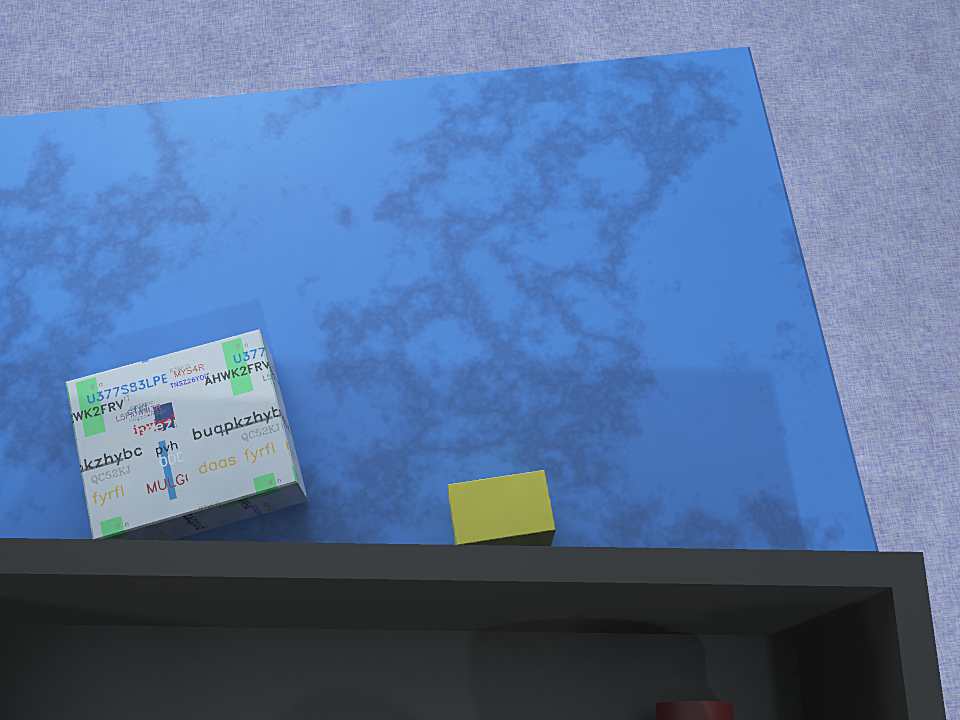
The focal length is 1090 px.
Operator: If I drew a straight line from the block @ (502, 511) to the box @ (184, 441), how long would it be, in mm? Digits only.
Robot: 141
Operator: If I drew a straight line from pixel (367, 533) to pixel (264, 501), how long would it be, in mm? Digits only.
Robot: 48
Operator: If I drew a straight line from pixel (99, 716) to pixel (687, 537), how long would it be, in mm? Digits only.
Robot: 264
